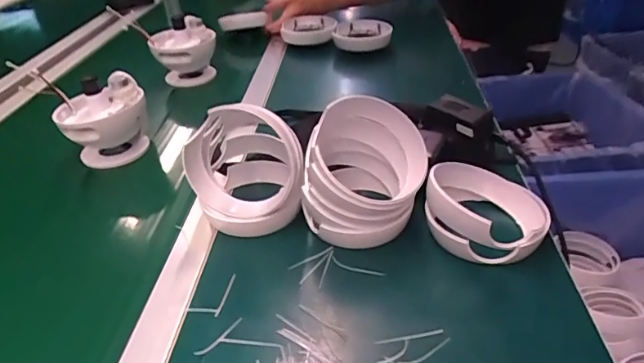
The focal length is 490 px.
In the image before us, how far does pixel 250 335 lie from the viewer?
0.414 m

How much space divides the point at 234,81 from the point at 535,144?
31.19 inches

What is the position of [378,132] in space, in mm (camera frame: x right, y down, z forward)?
(61, -53, 529)

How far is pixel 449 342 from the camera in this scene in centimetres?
40.0

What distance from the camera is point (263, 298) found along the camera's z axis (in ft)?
1.492

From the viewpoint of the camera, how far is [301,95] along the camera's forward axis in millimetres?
1039

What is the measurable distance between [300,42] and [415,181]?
24.60 inches

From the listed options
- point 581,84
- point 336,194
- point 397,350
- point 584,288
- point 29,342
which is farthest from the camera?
point 581,84

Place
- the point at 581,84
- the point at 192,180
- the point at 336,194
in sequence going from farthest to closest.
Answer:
the point at 581,84 > the point at 192,180 > the point at 336,194

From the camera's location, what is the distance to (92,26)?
92.9 centimetres

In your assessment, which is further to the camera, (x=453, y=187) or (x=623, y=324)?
(x=623, y=324)

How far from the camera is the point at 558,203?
2.945ft

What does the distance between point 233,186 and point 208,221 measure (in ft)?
0.301

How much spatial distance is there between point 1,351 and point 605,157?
39.58 inches

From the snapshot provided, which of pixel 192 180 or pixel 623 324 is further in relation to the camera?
pixel 623 324

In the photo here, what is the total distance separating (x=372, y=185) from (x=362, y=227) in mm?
112

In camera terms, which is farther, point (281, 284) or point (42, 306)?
point (42, 306)

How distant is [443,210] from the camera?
1.511ft

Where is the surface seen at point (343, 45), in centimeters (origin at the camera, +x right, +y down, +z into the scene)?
(4.5, -28.1, 101.4)

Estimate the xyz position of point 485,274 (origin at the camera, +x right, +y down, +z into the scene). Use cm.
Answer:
(15.6, 8.8, 46.8)

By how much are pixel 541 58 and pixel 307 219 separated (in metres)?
1.401

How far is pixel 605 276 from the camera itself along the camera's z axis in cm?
83.1

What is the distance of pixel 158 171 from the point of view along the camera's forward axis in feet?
2.439
